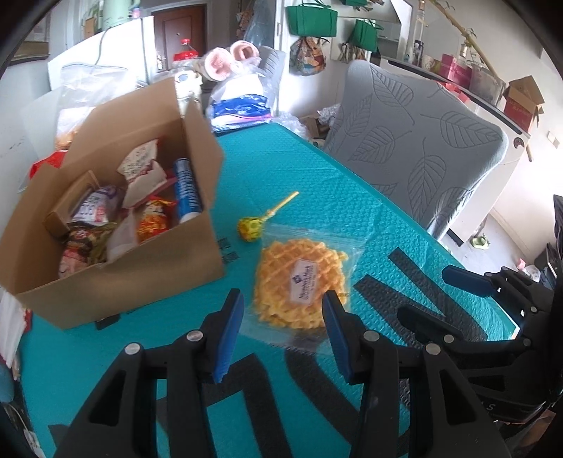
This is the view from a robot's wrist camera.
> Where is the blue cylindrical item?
The blue cylindrical item is in the open cardboard box with the snack packets.
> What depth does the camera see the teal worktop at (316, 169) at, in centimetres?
32.9 cm
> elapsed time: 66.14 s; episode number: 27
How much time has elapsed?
66.14 s
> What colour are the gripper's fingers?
The gripper's fingers are black.
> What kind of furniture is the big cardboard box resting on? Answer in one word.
Table
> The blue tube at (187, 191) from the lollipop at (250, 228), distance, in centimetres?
9.2 cm
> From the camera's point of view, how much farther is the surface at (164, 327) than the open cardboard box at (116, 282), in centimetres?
3.7 cm
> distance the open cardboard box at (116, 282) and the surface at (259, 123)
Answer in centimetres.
44.5 cm
